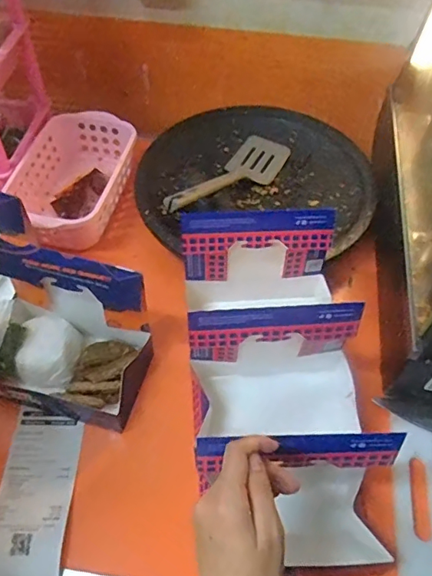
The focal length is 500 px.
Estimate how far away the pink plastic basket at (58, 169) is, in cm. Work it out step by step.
Endpoints: (106, 112), (40, 243)
Physical size ~ 22.4 cm
Apparent size = sqrt((106 - 40)**2 + (243 - 112)**2) = 147 px
Distance from the camera = focal length * physical size / apparent size = 500 * 22.4 / 147 = 76.2 cm
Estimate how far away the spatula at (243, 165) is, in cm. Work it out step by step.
Endpoints: (165, 214), (267, 139)
Physical size ~ 17.9 cm
Apparent size = sqrt((267 - 165)**2 + (214 - 139)**2) = 127 px
Distance from the camera = focal length * physical size / apparent size = 500 * 17.9 / 127 = 70.5 cm
